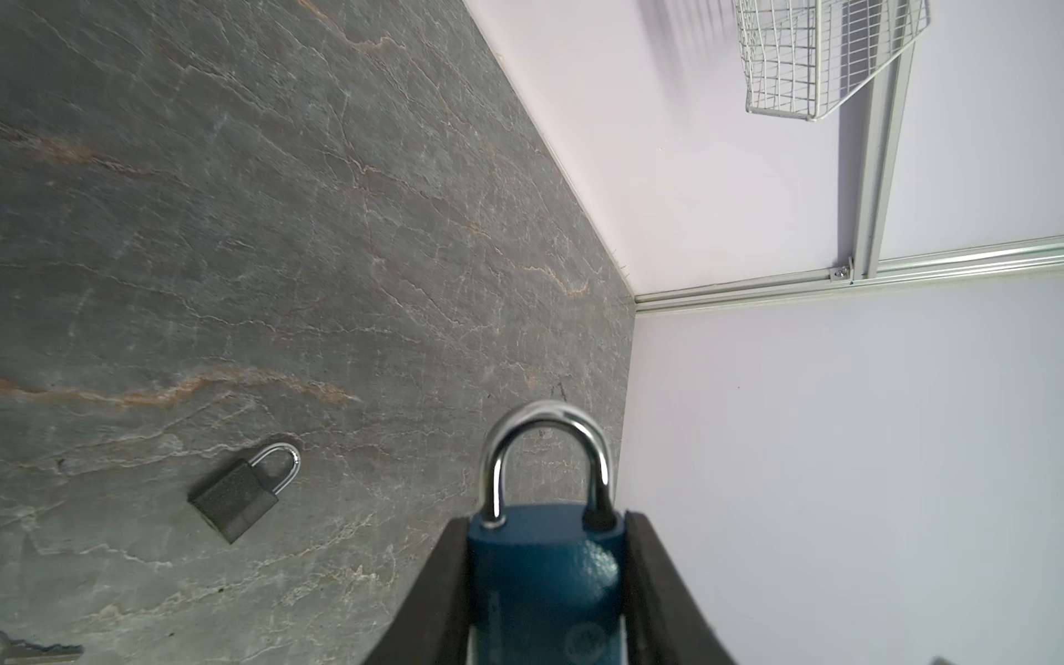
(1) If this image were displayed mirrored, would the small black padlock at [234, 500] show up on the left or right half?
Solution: right
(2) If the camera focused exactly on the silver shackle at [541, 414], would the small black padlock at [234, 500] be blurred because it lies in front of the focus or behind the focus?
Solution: behind the focus
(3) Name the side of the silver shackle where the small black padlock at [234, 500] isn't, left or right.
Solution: right
